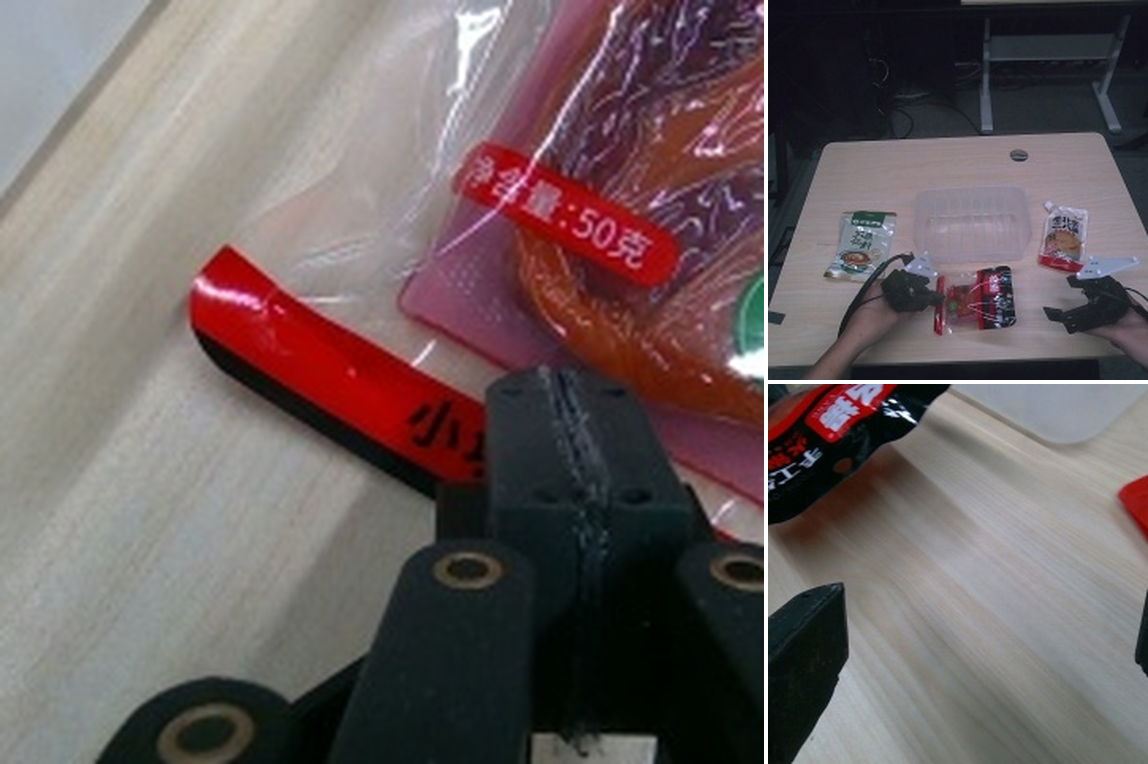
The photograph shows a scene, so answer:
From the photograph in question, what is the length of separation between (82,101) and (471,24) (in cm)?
6.2

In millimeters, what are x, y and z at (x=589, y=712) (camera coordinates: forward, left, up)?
(76, -20, -31)

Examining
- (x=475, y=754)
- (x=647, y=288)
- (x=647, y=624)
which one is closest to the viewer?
(x=475, y=754)

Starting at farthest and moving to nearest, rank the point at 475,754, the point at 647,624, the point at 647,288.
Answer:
the point at 647,288 → the point at 647,624 → the point at 475,754

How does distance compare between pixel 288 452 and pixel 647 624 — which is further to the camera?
pixel 288 452

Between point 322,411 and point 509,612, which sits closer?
point 509,612

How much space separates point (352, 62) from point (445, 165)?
0.023 metres

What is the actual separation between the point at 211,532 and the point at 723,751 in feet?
0.229

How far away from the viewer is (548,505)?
0.073 m

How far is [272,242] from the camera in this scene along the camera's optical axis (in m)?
0.124

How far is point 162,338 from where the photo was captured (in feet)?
0.390

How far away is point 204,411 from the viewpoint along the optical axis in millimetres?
116

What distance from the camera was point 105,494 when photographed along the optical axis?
112mm

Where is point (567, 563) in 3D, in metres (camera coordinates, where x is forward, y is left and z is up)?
(0.074, -0.017, -0.016)

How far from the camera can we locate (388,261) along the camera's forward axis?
12.2 centimetres

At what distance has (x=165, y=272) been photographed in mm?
122

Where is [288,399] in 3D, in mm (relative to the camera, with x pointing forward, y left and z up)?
(114, 12, -2)

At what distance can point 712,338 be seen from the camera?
0.106m

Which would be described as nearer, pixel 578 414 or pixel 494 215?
pixel 578 414

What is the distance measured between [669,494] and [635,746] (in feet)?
0.126

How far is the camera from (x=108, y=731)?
104 mm

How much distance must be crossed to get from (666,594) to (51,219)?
0.325 feet
